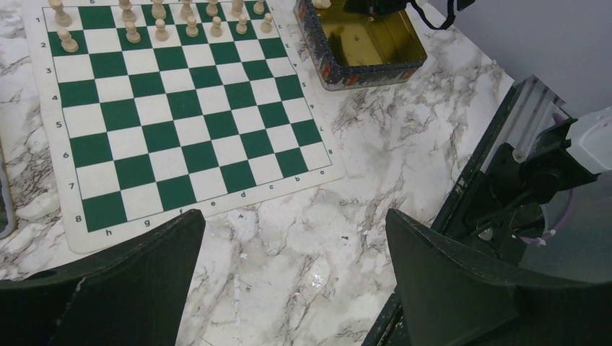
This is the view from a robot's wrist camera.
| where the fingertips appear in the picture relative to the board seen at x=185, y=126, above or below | below |
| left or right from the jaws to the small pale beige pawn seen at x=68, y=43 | left |
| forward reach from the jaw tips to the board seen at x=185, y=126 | 22.1 cm |
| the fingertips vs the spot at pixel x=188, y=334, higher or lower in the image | higher |
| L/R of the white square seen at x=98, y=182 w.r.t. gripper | left |
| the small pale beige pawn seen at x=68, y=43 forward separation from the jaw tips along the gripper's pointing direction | 28.6 cm |
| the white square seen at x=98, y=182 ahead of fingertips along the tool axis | 13.5 cm |
